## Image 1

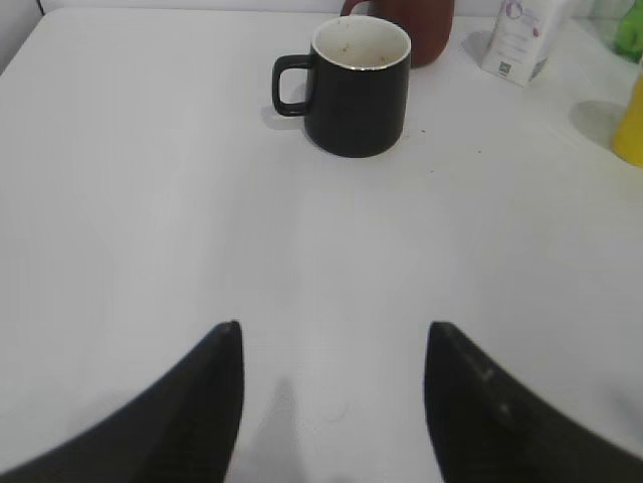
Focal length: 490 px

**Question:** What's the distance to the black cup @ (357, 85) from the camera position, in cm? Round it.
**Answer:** Approx. 38 cm

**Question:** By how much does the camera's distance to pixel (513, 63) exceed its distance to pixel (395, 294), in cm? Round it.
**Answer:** Approx. 16 cm

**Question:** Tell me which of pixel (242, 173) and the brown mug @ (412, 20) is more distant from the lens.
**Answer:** The brown mug @ (412, 20)

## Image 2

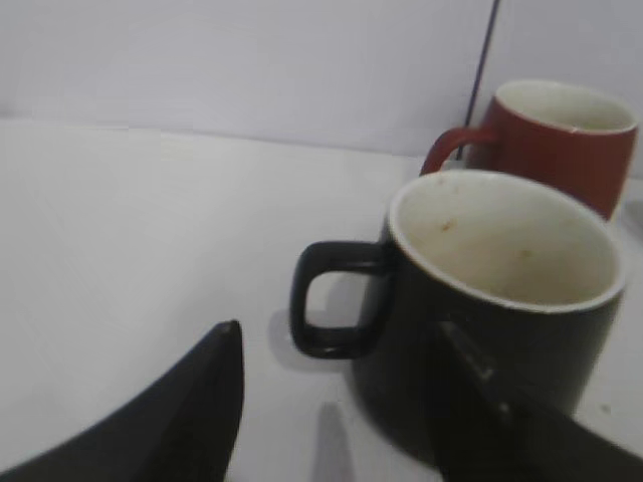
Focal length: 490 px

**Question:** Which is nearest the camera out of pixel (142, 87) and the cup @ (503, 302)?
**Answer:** The cup @ (503, 302)

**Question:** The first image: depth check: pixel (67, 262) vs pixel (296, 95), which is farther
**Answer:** Pixel (296, 95)

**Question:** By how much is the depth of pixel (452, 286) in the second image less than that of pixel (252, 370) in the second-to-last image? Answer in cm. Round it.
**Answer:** 14 cm

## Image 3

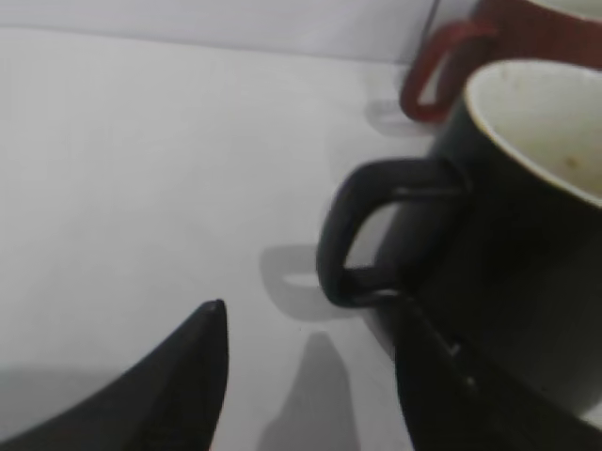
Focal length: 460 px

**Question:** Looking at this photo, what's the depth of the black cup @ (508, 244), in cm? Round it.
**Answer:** Approx. 12 cm

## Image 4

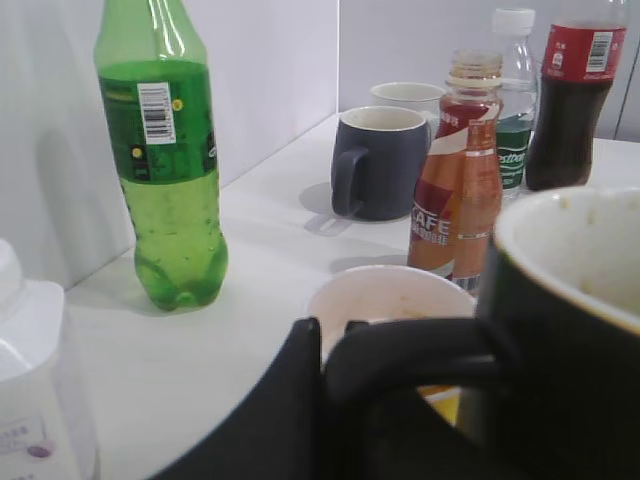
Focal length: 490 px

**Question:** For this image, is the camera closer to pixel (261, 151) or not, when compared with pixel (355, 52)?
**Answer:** Yes

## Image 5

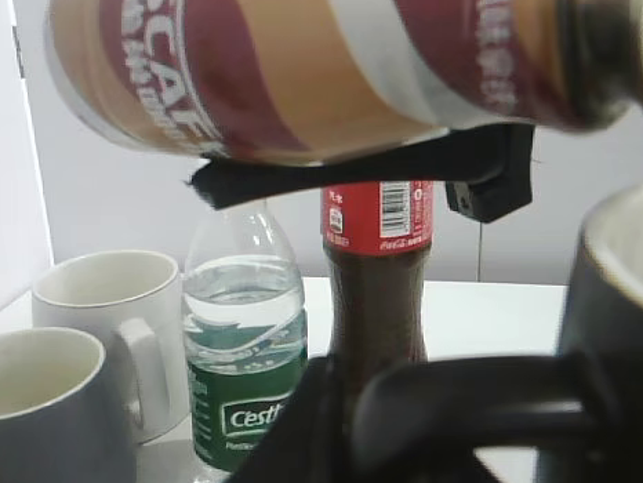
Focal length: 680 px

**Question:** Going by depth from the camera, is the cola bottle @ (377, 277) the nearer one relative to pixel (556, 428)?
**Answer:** No

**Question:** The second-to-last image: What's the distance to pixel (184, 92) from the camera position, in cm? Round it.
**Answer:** Approx. 27 cm

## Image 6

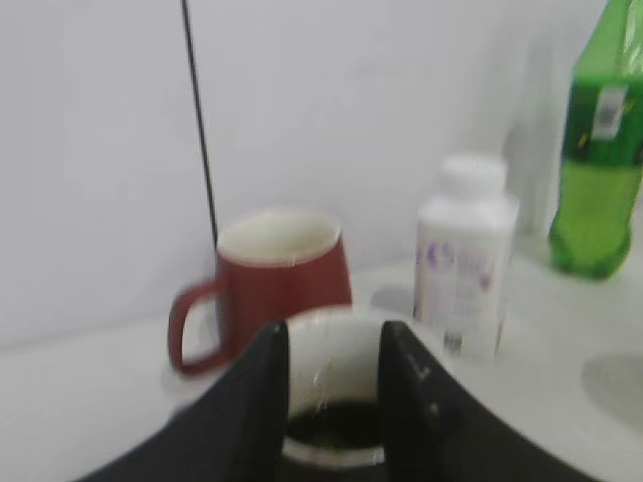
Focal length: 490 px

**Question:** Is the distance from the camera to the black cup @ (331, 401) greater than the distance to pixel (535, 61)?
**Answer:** No

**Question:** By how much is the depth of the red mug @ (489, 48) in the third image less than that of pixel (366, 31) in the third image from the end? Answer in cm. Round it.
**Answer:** 49 cm

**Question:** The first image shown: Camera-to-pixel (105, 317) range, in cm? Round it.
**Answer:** Approx. 31 cm

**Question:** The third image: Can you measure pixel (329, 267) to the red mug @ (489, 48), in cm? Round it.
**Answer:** Approx. 17 cm

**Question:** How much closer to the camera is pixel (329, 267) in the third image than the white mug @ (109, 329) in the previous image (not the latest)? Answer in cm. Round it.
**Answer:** 23 cm

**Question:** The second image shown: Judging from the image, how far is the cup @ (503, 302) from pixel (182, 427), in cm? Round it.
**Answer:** Approx. 10 cm

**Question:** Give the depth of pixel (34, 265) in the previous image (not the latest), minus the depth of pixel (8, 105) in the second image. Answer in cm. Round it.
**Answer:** 21 cm

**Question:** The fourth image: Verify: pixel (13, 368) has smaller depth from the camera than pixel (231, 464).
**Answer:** No

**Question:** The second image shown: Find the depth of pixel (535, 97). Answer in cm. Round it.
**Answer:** Approx. 32 cm

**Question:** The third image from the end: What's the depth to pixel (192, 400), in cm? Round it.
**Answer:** Approx. 26 cm

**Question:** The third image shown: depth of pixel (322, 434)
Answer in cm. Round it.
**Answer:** Approx. 14 cm

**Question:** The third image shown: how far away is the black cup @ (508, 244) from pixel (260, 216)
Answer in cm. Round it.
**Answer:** Approx. 11 cm

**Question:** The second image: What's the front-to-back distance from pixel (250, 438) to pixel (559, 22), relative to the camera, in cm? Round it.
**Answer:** Approx. 15 cm

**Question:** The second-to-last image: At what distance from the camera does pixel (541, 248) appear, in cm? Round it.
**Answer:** Approx. 62 cm

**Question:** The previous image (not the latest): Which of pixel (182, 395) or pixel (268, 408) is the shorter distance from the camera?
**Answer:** Pixel (268, 408)

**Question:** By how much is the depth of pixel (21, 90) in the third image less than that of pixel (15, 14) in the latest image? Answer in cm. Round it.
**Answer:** 5 cm

